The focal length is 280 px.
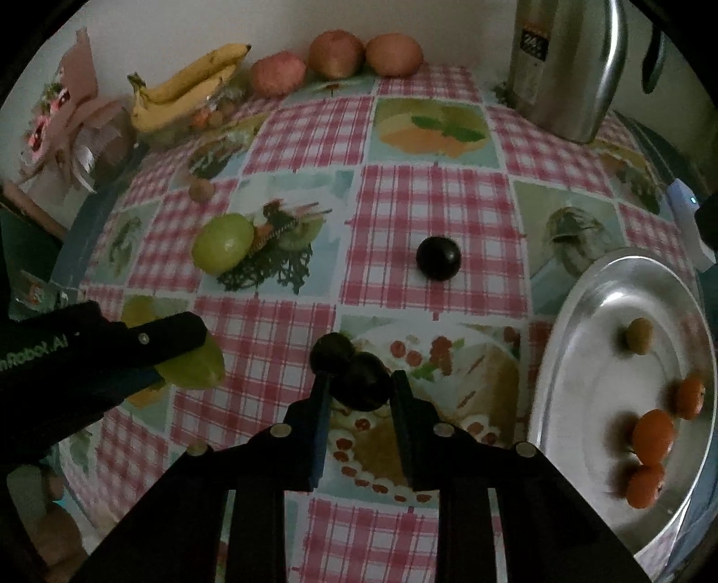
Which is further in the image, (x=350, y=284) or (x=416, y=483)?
(x=350, y=284)

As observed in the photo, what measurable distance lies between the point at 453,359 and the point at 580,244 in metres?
0.139

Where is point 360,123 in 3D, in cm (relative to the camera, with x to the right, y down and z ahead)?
(0.2, -18.1, 22.6)

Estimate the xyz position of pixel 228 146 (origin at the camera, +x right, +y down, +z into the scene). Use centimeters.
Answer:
(-15.3, -19.1, 25.7)

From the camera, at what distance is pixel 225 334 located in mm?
183

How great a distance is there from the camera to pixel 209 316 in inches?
7.51

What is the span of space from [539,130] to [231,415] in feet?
1.251

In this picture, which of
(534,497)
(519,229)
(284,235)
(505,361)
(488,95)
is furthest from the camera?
(488,95)

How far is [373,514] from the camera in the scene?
13.0 centimetres

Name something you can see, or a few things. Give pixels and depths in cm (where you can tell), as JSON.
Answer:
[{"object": "steel tray", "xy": [579, 323], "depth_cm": 13.4}, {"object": "held green fruit", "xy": [198, 368], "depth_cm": 11.5}, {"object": "steel jug", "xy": [566, 67]}, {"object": "small brown fruit", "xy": [201, 189], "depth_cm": 21.8}, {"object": "dark plum", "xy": [366, 386], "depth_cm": 11.4}]

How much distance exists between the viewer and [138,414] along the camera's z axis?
0.175 m

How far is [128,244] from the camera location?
247 mm

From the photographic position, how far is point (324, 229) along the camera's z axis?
0.636 ft

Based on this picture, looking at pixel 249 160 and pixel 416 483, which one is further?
pixel 249 160

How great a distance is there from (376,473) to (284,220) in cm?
19.0

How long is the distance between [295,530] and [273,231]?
0.217 metres

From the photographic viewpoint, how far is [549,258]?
0.158 m

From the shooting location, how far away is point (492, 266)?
6.48 inches
